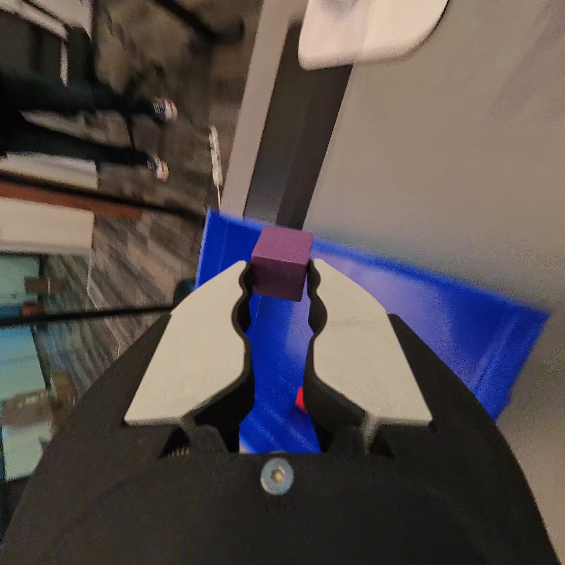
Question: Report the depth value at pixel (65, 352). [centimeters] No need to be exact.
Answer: Roughly 448 centimeters from the viewpoint.

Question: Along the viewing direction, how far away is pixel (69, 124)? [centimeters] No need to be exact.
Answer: It's roughly 320 centimeters from the lens.

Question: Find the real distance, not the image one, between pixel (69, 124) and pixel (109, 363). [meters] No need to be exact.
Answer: About 2.82 meters.

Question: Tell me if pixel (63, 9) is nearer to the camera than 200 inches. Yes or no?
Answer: yes

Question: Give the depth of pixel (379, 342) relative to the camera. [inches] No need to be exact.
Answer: It's 3 inches away.

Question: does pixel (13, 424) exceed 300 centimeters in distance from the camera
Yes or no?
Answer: yes

